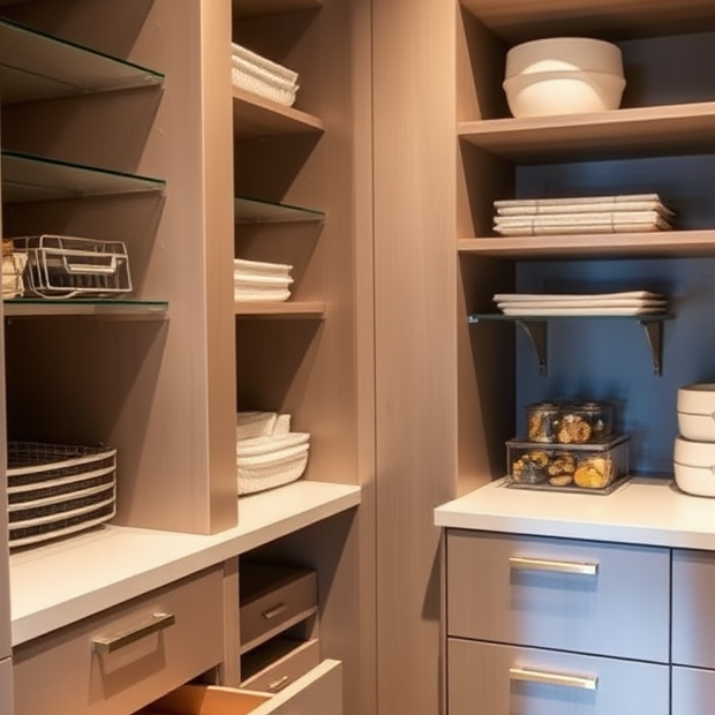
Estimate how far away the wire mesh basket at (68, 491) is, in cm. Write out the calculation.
Edges: (7, 497), (117, 497)
Actual size: about 18.5 cm
Apparent size = 117 - 7 = 110 px
Focal length: about 1040 px
Depth = focal length * actual size / apparent size = 1040 * 18.5 / 110 = 174.9 cm
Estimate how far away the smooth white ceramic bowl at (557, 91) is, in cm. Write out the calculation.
Edges: (504, 93), (626, 84)
Actual size: about 26.2 cm
Apparent size = sqrt((626 - 504)^2 + (93 - 84)^2) = 122 px
Depth = focal length * actual size / apparent size = 1040 * 26.2 / 122 = 223.3 cm
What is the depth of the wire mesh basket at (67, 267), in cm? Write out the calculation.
Edges: (2, 267), (130, 267)
Actual size: about 21.0 cm
Apparent size = 130 - 2 = 128 px
Depth = focal length * actual size / apparent size = 1040 * 21.0 / 128 = 170.6 cm
